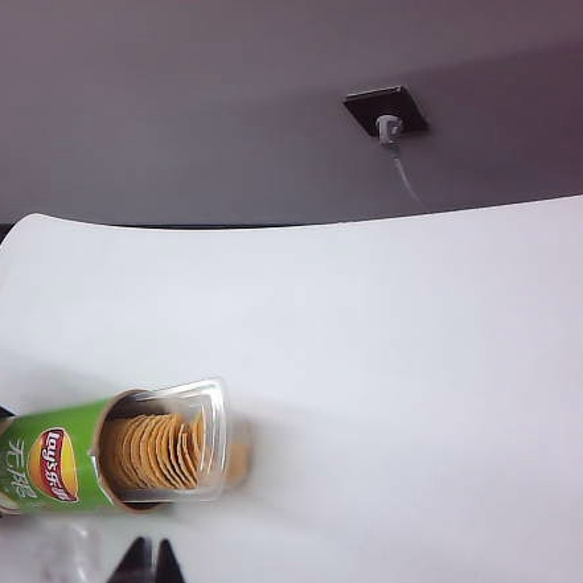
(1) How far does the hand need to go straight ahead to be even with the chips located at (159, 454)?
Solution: About 14.9 centimeters
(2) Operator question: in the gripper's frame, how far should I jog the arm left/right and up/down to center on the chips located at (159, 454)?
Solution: Left 1.7 centimeters, then down 12.6 centimeters
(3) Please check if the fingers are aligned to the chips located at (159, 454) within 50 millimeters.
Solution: No
